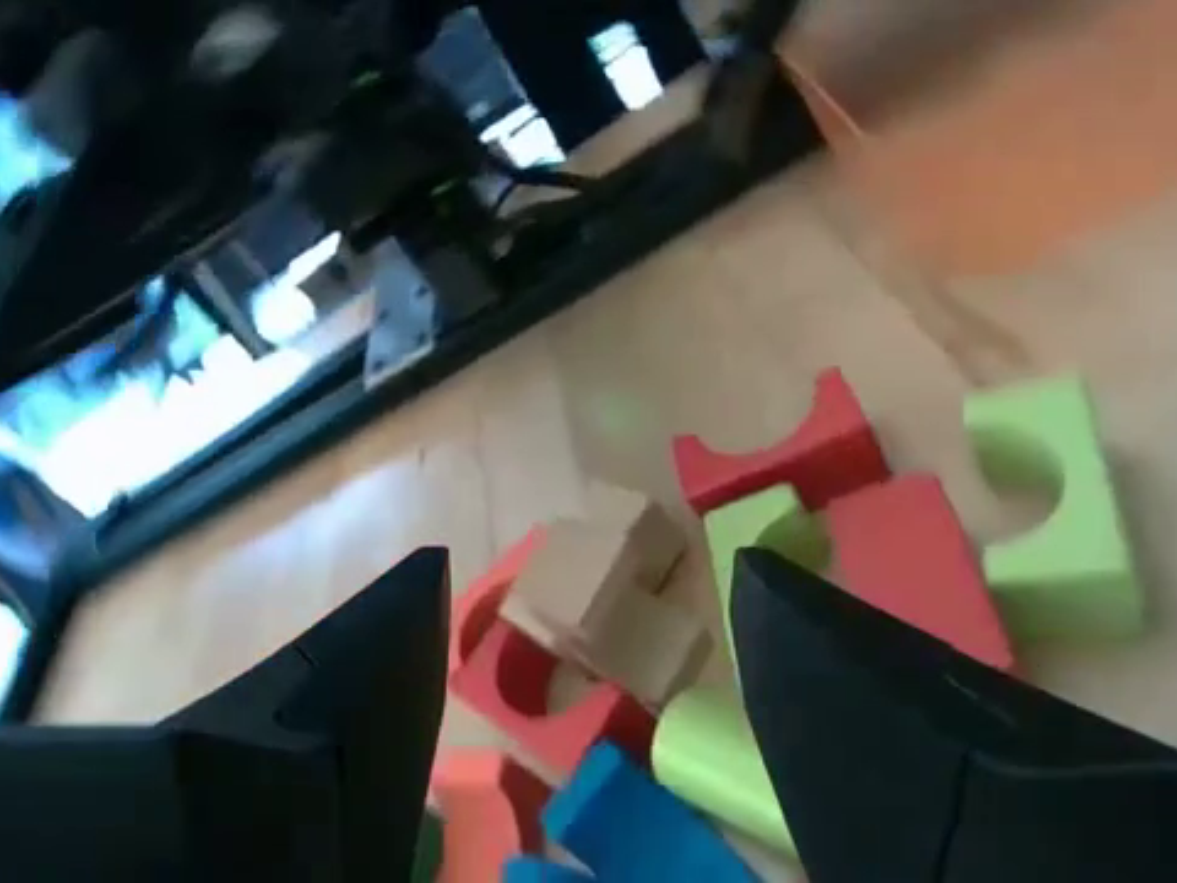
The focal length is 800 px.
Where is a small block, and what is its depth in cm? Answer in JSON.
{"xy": [827, 457], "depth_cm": 24.6}
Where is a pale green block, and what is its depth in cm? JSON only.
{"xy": [1058, 572], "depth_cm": 18.2}
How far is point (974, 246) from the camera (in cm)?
27.9
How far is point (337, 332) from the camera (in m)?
0.586
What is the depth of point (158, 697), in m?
0.418
